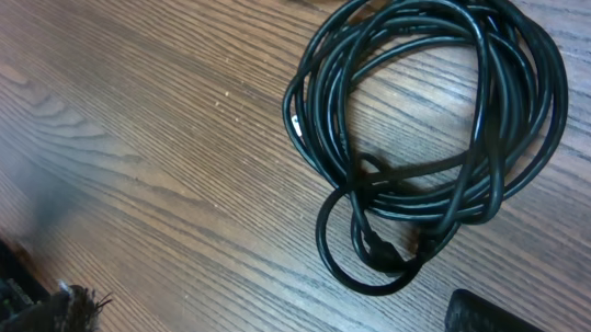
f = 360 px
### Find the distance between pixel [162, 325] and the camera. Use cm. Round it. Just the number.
29

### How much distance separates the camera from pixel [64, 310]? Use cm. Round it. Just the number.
8

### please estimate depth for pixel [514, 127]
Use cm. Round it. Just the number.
16

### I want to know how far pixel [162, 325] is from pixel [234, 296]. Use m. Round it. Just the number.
0.09

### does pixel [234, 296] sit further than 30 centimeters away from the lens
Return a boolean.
False

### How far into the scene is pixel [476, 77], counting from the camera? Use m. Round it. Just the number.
0.18

